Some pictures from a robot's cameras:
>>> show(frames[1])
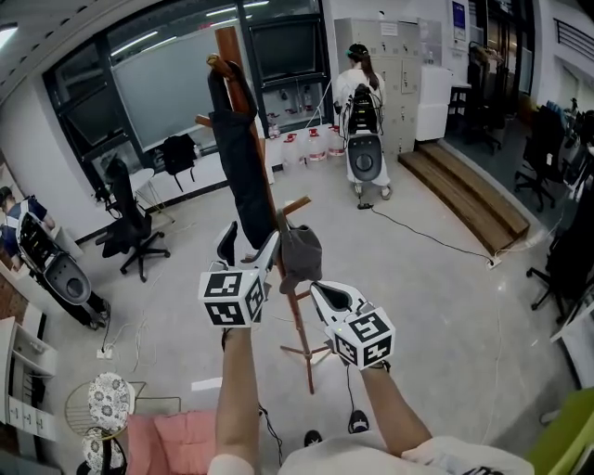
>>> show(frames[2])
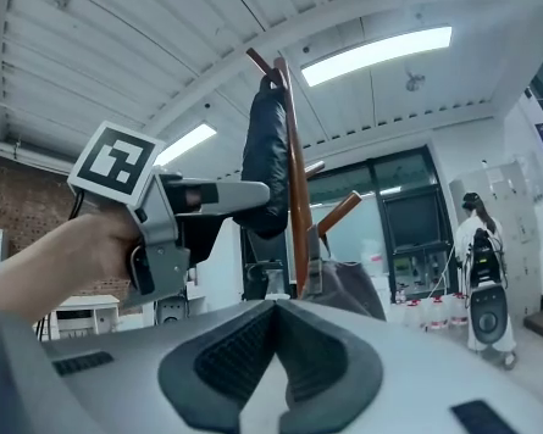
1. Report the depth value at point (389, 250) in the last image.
Its depth is about 2.19 m.
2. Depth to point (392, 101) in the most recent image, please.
Maybe 1.67 m.
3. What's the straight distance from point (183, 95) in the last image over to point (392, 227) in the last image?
I'd say 2.91 m.
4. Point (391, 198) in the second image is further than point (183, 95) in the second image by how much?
Roughly 0.95 m.
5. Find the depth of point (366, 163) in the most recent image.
That's 2.58 m.
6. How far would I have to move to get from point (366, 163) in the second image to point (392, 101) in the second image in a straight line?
They're about 1.06 m apart.
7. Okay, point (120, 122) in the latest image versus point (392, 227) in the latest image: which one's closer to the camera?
That's point (120, 122) in the latest image.
